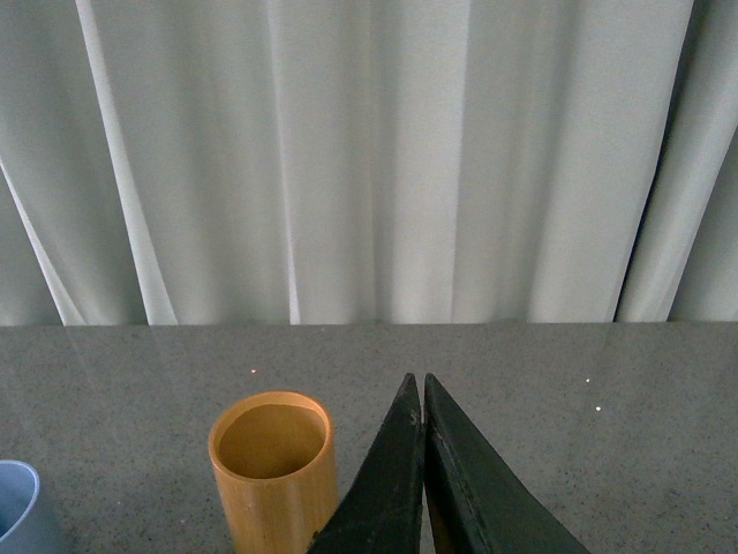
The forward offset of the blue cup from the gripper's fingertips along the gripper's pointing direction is 93 mm.
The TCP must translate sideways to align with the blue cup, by 220 mm left.
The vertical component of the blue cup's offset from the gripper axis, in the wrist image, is 202 mm down.
